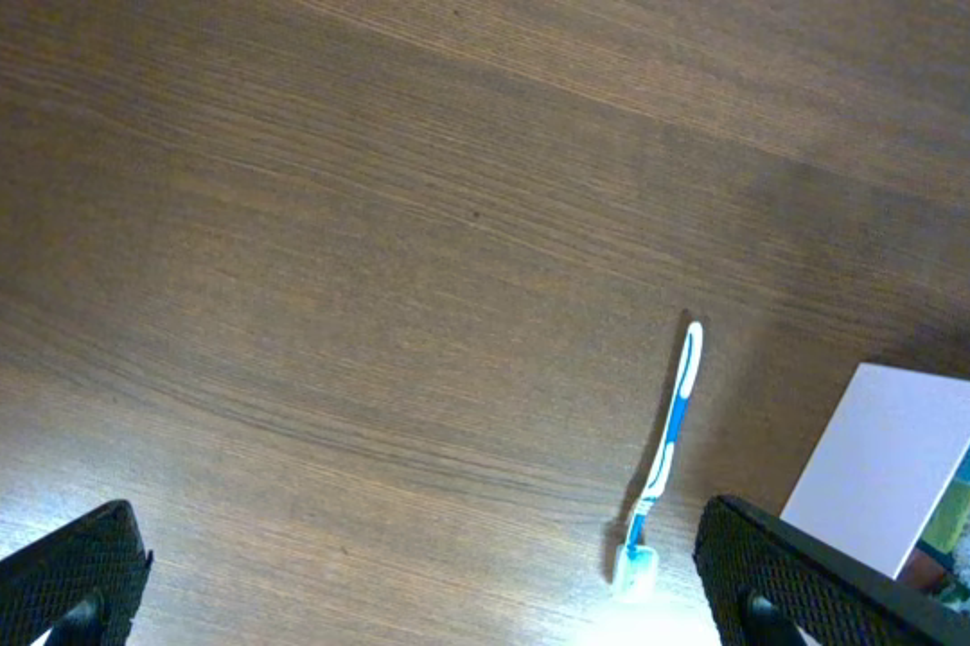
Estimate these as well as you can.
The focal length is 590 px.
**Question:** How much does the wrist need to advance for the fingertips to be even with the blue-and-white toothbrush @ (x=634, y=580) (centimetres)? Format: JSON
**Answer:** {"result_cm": 19.7}

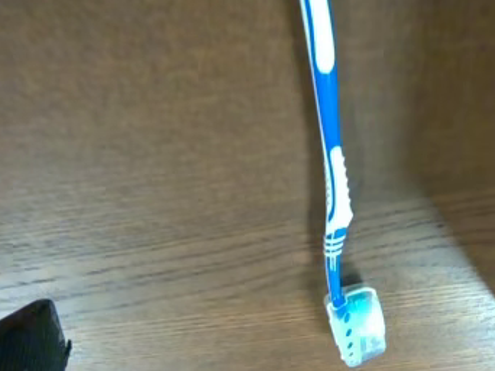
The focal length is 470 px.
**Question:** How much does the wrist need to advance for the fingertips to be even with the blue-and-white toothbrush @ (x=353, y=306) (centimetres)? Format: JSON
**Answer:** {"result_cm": 9.2}

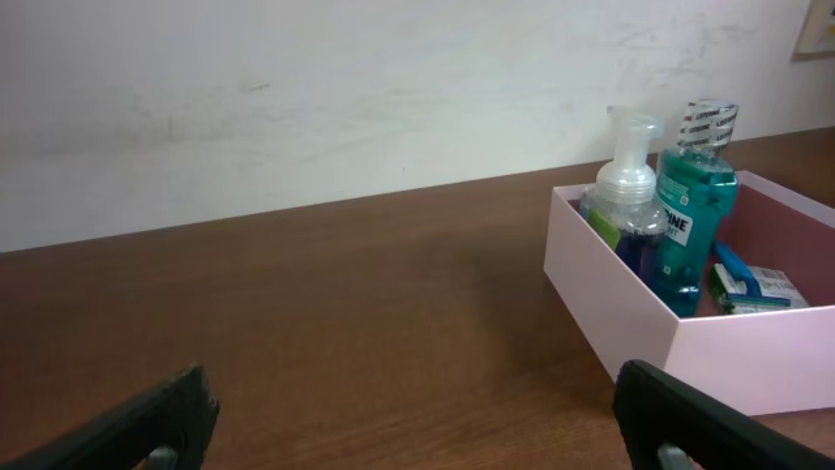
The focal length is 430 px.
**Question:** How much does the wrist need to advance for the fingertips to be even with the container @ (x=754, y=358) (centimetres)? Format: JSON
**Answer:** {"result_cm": 12.0}

